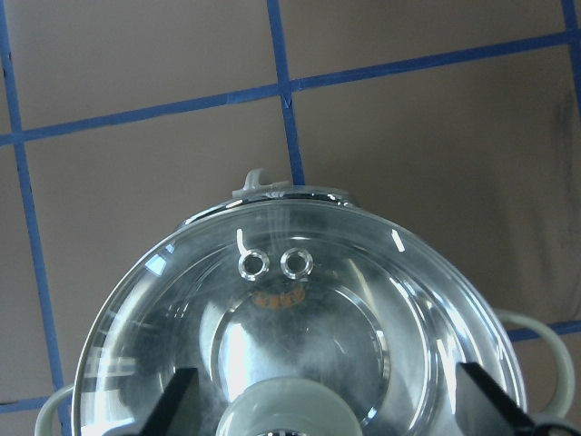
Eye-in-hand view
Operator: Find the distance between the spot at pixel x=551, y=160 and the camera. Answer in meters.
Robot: 0.347 m
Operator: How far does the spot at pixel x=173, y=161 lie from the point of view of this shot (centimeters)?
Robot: 36.7 cm
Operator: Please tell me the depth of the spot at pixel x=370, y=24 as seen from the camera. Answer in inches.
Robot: 14.0 in
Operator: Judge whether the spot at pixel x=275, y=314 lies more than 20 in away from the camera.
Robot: no
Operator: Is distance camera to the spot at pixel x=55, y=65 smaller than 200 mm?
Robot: no
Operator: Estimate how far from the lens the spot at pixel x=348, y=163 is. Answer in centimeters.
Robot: 35.8 cm
